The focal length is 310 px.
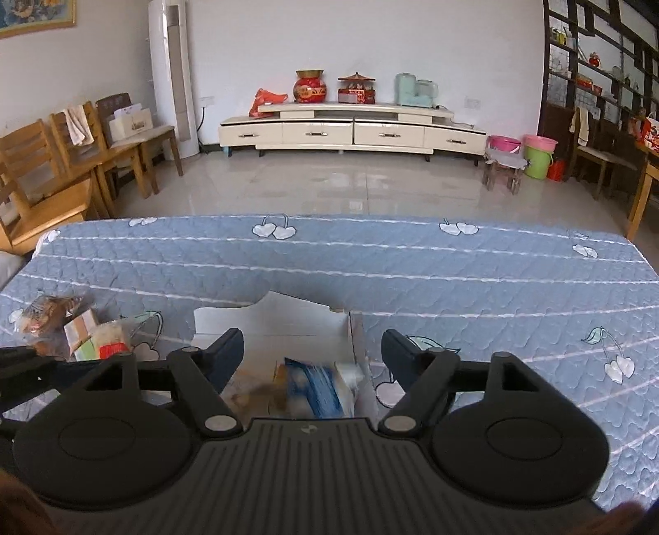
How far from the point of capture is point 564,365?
0.221 meters

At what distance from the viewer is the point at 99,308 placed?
1.003 ft

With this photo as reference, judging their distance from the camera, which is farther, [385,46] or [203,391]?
[385,46]

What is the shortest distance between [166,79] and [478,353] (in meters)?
2.960

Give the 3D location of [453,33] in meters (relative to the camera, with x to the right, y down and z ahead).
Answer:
(1.048, -1.876, 1.746)

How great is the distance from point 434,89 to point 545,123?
3.665 ft

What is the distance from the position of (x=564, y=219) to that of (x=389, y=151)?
1.534 meters

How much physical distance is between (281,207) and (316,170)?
0.602m

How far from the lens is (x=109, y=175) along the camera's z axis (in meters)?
1.715

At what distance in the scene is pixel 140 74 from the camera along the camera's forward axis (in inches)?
77.81

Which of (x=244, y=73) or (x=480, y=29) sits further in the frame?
(x=244, y=73)

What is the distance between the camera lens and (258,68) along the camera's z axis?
7.147 ft

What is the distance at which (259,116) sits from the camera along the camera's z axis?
2.397 m

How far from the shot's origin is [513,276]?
33.4 cm

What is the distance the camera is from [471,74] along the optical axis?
6.301 ft

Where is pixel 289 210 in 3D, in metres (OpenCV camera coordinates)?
(-0.184, -0.306, 1.622)

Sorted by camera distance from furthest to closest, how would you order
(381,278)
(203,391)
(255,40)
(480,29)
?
(255,40) > (480,29) > (381,278) > (203,391)

